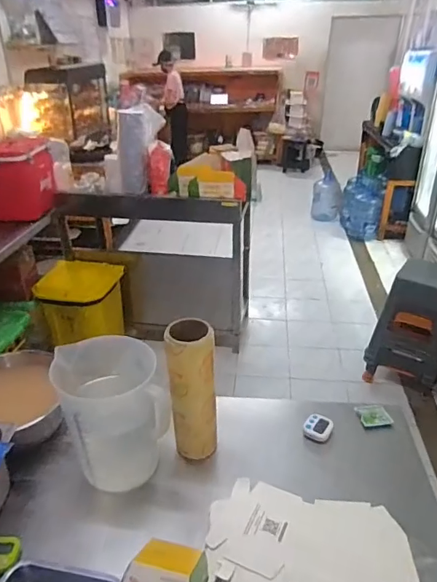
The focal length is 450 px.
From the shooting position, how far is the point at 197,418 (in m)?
0.912

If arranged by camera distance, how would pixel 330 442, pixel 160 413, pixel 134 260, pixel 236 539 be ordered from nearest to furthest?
pixel 236 539
pixel 160 413
pixel 330 442
pixel 134 260

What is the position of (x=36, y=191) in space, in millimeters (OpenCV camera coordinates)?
(-877, -477, 2176)

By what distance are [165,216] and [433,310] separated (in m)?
1.411

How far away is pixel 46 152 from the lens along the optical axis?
7.224 ft

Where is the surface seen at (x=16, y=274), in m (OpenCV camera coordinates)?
(-0.936, -0.075, 2.070)

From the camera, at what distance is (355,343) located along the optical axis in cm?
253.1

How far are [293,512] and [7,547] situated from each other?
20.35 inches

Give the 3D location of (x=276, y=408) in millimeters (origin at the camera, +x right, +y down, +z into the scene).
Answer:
(137, 281, 1053)

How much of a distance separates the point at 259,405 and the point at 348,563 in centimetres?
38.4

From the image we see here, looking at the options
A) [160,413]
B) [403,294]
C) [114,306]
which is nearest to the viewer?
[160,413]

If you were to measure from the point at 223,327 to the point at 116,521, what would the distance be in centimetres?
157.8

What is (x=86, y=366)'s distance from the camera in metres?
0.891

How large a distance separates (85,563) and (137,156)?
1867 millimetres

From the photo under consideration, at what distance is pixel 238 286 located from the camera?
2422mm

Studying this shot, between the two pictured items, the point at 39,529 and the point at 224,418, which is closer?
the point at 39,529

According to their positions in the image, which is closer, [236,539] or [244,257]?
[236,539]

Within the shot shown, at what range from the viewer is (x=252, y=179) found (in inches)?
91.04

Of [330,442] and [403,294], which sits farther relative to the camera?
[403,294]

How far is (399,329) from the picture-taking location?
2200mm

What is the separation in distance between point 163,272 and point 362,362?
1209 mm

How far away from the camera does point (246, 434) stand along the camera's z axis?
1020mm

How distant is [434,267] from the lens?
2093mm
